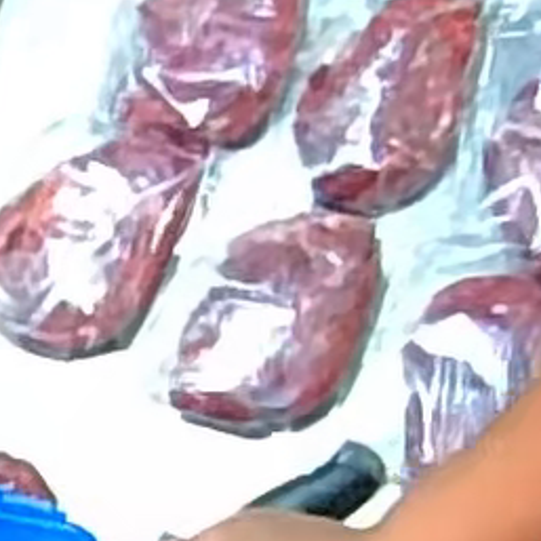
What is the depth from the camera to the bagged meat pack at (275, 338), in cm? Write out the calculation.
Opposite edges: (275, 219), (275, 432)
Physical span across the view ≈ 11.1 cm
Span in the image = 432 - 219 = 213 px
Focal length ≈ 1400 px
Depth = focal length × physical span / span in the image = 1400 × 11.1 / 213 = 73.0 cm
